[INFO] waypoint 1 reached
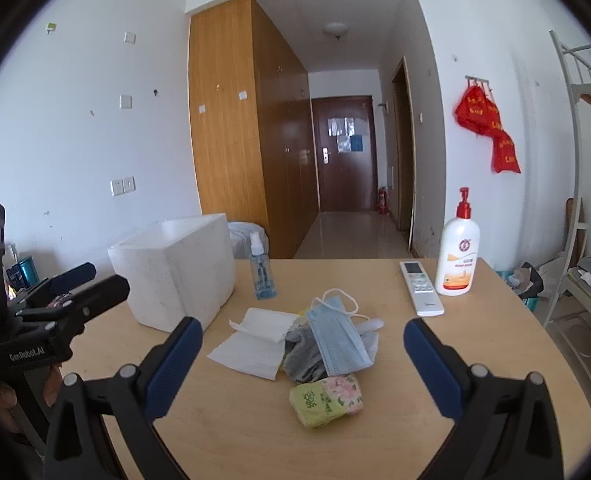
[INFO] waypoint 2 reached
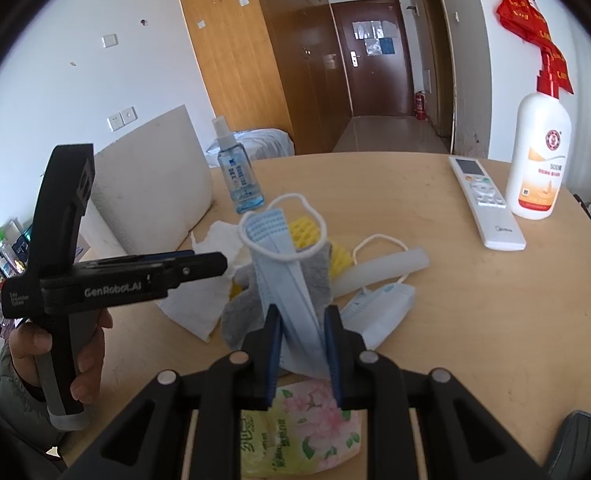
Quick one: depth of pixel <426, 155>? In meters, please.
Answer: 0.332 m
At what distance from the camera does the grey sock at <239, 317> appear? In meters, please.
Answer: 0.152 m
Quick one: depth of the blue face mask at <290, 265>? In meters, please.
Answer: 0.105 m
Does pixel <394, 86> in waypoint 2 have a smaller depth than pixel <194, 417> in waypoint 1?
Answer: No
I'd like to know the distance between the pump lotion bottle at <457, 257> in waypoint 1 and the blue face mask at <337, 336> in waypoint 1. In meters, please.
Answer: 0.267 m
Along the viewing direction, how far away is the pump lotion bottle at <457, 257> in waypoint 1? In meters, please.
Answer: 0.345 m
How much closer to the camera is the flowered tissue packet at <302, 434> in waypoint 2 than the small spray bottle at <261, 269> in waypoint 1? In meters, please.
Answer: 0.344 m
